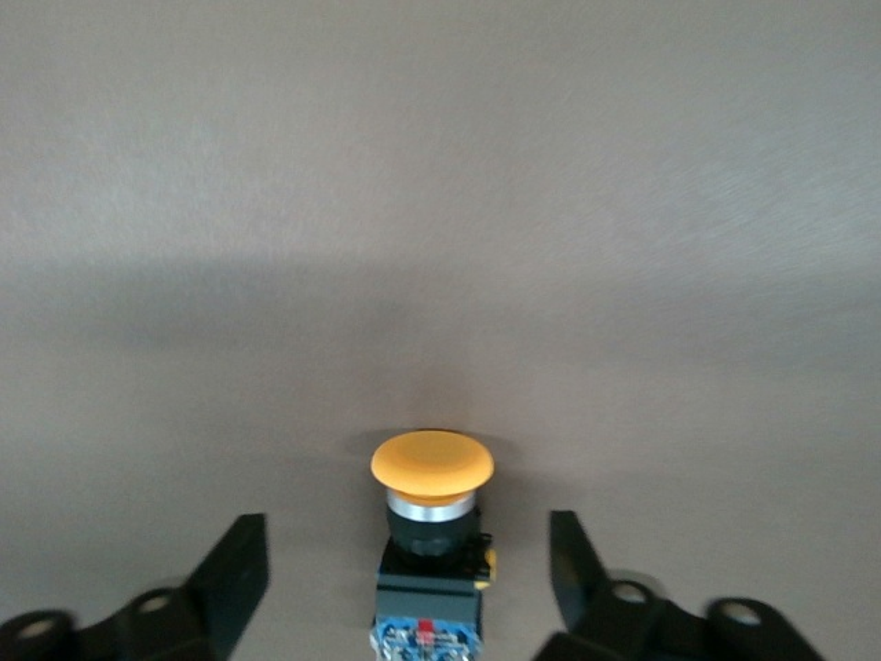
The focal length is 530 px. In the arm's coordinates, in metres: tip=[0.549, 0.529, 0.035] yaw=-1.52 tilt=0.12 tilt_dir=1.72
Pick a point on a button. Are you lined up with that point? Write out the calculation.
Button: pixel (431, 529)
Going straight down, the gripper lands at: (410, 521)
Offset right in the picture ≈ 0.006 m
Offset up in the picture ≈ -0.002 m
Picture right, in the arm's axes = (cos(yaw), sin(yaw)) = (cos(-1.52), sin(-1.52)) = (0.051, -0.999)
Picture up, in the arm's axes = (-sin(yaw), cos(yaw)) = (0.999, 0.051)
Move = offset right × picture right + offset up × picture up = 0.006 × (0.051, -0.999) + (-0.002) × (0.999, 0.051) = (-0.002, -0.006) m
New position = tip + move = (0.549, 0.529) + (-0.002, -0.006) = (0.547, 0.523) m
Length of the move = √((-0.002)² + (-0.006)²) = 0.006 m
Lined up (within 0.02 m)? 0.006 < 0.02, so yes
